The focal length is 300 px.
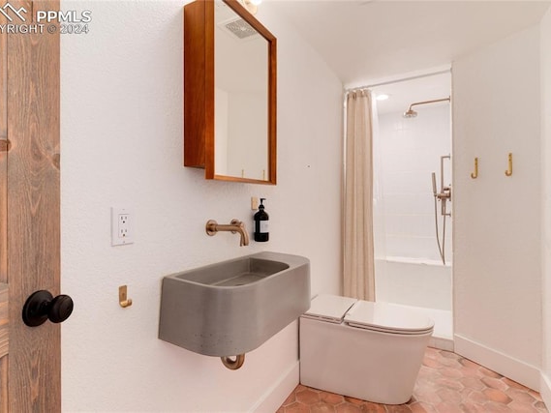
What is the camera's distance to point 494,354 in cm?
213

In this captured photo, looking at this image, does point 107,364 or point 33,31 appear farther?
point 107,364

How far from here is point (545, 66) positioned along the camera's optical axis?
1819 millimetres

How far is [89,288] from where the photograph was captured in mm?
865

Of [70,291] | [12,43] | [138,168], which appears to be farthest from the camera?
[138,168]

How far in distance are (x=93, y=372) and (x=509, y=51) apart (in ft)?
9.45

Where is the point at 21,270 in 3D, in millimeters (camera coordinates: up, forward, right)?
(-130, 624, -514)

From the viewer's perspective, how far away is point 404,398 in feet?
5.82

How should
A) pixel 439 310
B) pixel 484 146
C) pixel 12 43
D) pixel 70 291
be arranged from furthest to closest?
pixel 439 310, pixel 484 146, pixel 70 291, pixel 12 43

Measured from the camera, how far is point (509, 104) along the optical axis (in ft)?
6.78

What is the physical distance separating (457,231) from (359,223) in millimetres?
762

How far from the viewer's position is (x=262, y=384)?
1.65 meters

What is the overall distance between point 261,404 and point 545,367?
5.71 ft

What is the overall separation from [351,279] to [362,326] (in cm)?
96

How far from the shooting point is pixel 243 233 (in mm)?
1281

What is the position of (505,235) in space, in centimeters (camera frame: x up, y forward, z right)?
(-20, 210, 161)

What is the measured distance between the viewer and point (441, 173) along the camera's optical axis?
351 centimetres

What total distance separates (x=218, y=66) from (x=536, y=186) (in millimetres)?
2082

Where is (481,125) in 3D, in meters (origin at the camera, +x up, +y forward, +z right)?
(0.60, 2.22, 1.53)

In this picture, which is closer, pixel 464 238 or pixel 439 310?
pixel 464 238

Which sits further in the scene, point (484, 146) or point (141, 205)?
point (484, 146)

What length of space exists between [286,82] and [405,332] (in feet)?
5.30

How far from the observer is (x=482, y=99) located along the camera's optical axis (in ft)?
7.29
